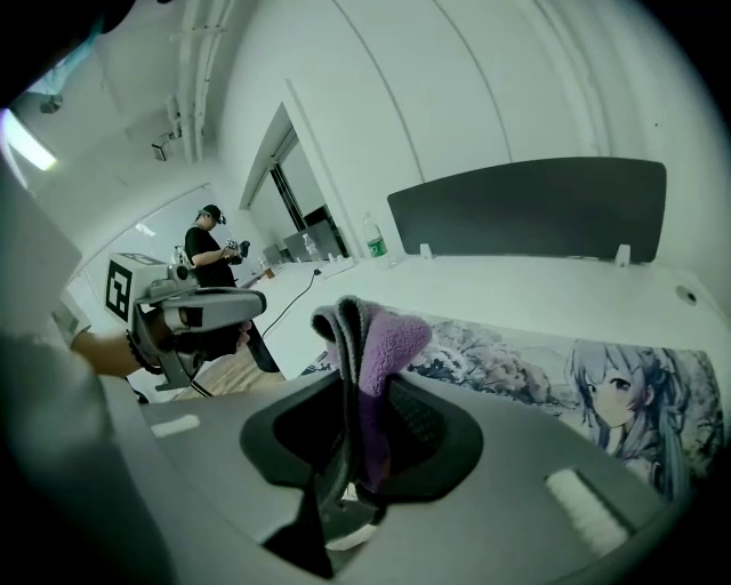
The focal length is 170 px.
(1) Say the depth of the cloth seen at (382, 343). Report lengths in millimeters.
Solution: That's 89 millimeters.
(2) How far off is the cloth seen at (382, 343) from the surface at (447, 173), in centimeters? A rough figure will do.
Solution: Roughly 64 centimeters.
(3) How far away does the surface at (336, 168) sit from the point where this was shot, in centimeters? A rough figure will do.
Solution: Maybe 76 centimeters.
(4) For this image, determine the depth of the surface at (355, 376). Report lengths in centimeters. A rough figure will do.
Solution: Depth: 9 centimeters.
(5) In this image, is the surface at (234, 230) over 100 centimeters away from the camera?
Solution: yes
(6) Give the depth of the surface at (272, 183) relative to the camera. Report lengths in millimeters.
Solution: Looks like 1481 millimeters.
